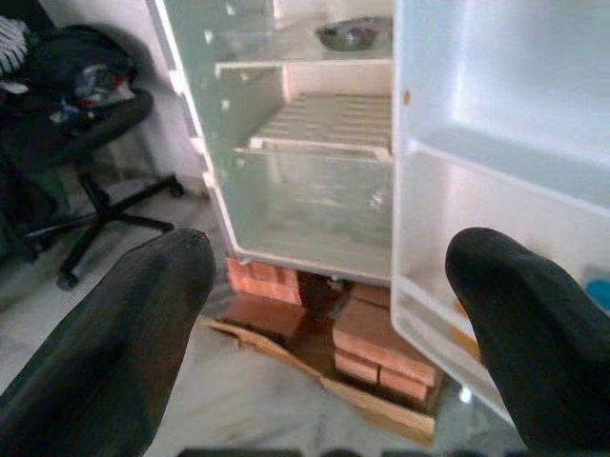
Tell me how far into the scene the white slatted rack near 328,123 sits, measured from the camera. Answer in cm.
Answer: Approximately 83.4 cm
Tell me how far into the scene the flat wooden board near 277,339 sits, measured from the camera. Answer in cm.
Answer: Approximately 95.8 cm
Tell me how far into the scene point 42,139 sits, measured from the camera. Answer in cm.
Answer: Approximately 98.9 cm
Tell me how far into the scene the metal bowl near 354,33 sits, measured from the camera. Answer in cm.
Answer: Approximately 67.1 cm
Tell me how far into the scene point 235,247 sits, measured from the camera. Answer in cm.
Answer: Approximately 92.1 cm
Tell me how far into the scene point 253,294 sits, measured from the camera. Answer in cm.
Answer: Approximately 104.3 cm
